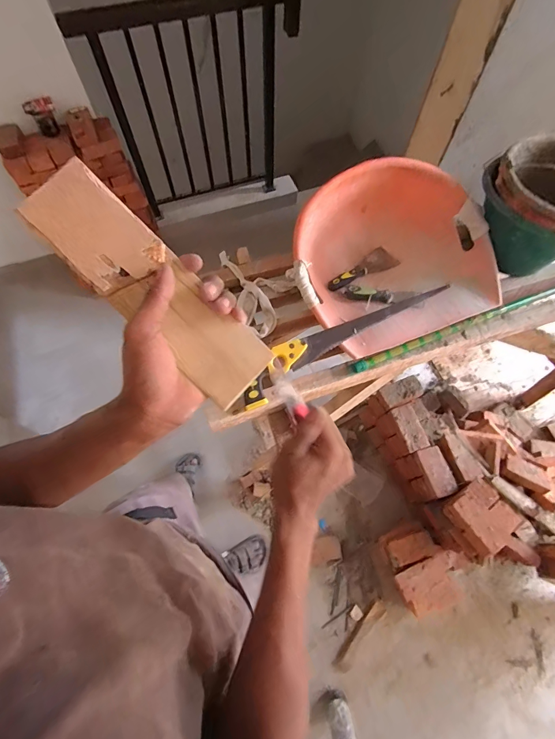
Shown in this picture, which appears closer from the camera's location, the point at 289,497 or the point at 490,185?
the point at 289,497

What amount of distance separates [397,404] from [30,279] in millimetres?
1843

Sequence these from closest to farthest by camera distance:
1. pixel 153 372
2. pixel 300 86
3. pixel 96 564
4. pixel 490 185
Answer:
pixel 153 372 → pixel 96 564 → pixel 490 185 → pixel 300 86

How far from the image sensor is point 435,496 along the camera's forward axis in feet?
3.844

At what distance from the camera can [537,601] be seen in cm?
132.6

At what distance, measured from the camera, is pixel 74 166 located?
0.282 meters

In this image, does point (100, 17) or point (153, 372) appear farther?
point (100, 17)

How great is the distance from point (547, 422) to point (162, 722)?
69.93 inches

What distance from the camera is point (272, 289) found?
33.34 inches

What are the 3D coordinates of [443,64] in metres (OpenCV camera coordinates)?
(0.387, -0.710, 0.831)

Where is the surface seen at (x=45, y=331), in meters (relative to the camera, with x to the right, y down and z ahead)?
(-1.167, -0.190, 1.803)

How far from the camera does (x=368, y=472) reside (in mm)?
1454

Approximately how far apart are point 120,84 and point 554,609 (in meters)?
2.535

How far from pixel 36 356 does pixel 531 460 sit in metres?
2.239

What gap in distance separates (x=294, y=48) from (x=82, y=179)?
1721 mm

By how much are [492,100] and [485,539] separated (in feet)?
3.741

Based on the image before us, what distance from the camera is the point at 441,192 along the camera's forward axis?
817 mm

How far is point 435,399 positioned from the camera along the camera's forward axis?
5.094 ft

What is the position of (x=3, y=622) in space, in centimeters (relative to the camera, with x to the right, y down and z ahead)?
(-18.3, 16.9, 23.9)

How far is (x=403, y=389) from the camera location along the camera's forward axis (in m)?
1.315

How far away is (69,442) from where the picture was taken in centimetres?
32.5

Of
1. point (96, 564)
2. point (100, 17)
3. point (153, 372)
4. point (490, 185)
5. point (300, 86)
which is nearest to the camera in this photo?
point (153, 372)

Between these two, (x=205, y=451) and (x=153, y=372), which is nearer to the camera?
(x=153, y=372)
